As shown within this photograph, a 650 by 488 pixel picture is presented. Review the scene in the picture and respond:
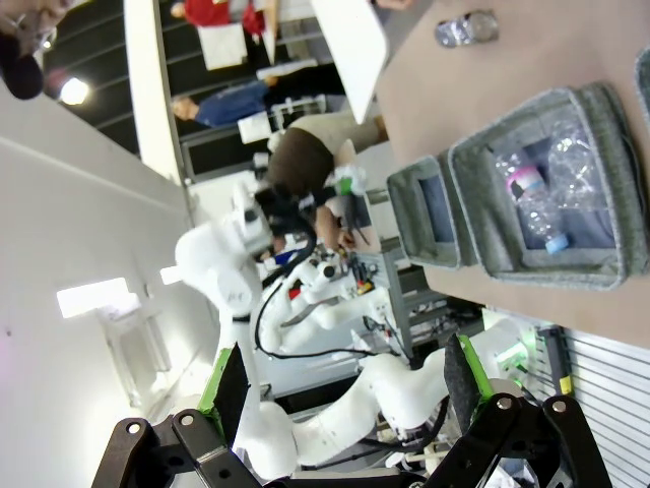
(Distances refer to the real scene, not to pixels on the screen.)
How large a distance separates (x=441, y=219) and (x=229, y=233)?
478 mm

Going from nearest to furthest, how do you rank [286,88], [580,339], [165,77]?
[580,339]
[286,88]
[165,77]

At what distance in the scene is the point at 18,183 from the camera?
1.686 m

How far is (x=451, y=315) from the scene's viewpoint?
218.5 cm

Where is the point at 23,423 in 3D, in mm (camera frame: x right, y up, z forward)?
(-1451, -823, 1233)

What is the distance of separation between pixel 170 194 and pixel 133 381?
3.216 metres

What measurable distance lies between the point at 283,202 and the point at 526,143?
0.413 meters

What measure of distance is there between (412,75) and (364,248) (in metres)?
1.432

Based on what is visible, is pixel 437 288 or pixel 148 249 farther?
pixel 148 249

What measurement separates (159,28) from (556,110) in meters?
7.202

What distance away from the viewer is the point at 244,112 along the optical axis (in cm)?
305.7

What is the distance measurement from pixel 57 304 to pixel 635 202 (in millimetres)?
2564

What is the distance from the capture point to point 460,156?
0.543 meters

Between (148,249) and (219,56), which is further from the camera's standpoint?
(219,56)

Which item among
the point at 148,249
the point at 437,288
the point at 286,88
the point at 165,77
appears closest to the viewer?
the point at 437,288

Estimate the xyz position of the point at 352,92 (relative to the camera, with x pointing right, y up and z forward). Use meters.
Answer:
(0.134, 0.722, 1.560)

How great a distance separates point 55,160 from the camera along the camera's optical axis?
2.145m

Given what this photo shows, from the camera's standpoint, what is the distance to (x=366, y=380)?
0.854 m

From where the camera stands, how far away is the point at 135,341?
9.287 feet

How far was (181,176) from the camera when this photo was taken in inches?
219.30

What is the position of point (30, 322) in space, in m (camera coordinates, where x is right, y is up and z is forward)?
(-1.609, -0.381, 1.575)

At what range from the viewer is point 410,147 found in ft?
2.921
